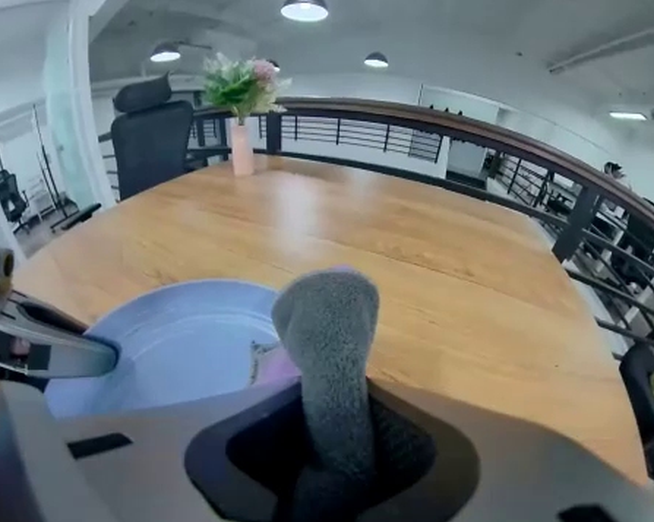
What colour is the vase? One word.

Pink

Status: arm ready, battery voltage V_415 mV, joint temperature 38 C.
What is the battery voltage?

V_415 mV

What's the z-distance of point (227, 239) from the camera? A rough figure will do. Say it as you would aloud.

thirty-one centimetres

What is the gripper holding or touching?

It's hard to tell, because the fuzzy grey finger hides part of a pinkish item just behind it.

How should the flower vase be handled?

Grip it gently around its body and keep it upright so it doesn't tip over.

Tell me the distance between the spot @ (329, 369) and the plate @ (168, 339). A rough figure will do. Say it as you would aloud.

sixteen centimetres

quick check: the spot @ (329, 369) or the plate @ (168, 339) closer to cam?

the spot @ (329, 369)

